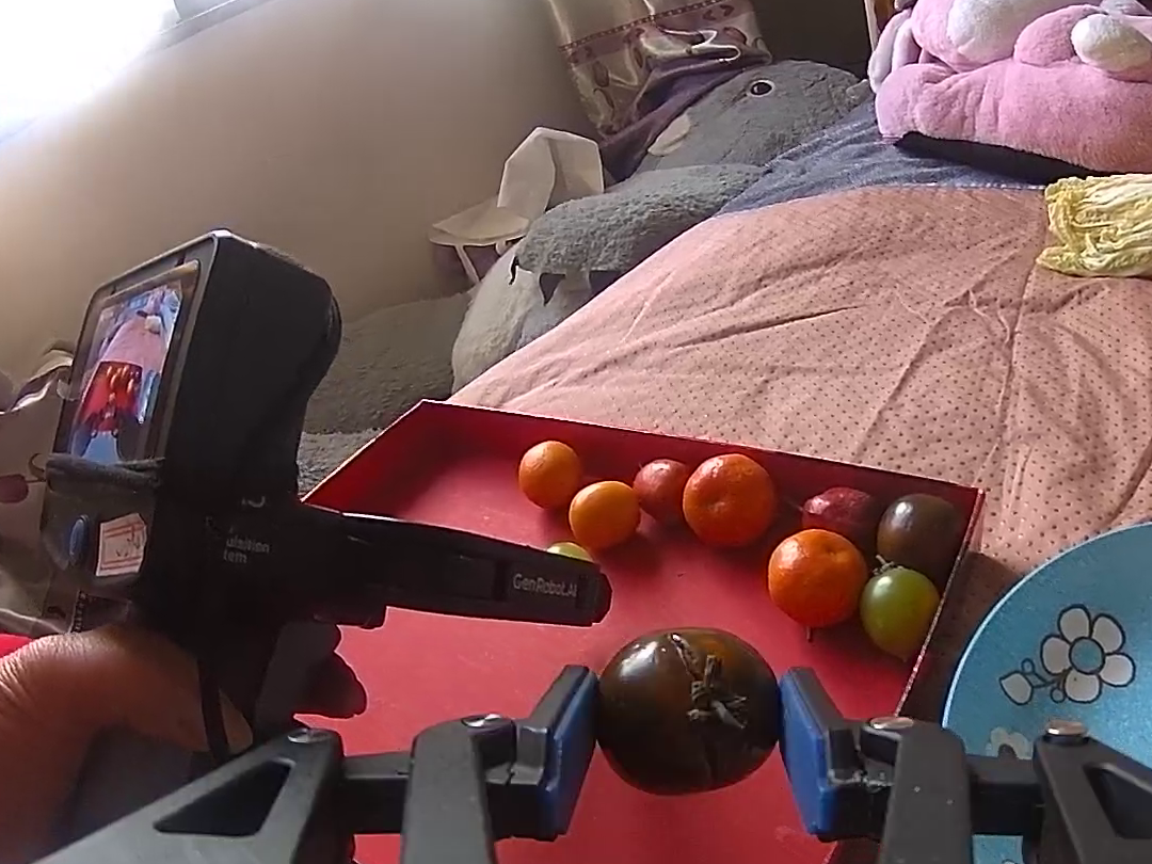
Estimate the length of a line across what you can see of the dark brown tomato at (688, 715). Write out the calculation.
Physical size ≈ 2.8 cm
Edge pixels: (681, 629), (695, 792)
Size in the image = √((695 − 681)² + (792 − 629)²) = 164 px
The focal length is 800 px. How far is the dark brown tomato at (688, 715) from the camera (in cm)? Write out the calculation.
Depth = focal length × physical size / size in the image = 800 × 2.8 / 164 = 13.7 cm
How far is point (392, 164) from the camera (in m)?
1.306
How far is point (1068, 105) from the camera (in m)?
0.511
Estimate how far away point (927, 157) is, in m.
0.675
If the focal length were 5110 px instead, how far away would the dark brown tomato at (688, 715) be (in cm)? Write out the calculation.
Depth = focal length × physical size / size in the image = 5110 × 2.8 / 164 = 87.2 cm
